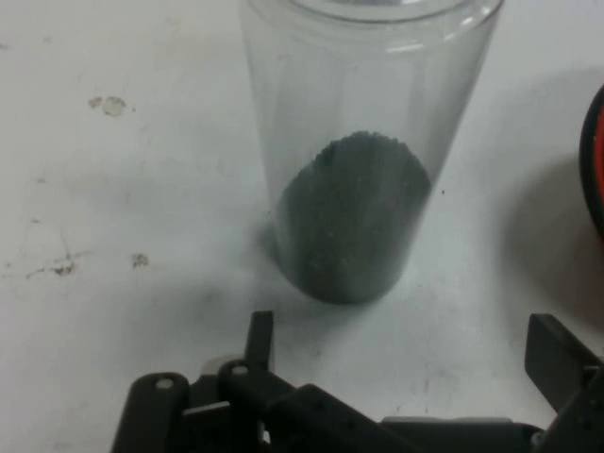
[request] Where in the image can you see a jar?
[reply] (354, 160)
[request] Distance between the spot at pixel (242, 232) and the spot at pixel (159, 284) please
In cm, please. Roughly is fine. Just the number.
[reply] 5
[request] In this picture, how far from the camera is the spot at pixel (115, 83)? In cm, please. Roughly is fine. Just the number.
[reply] 32
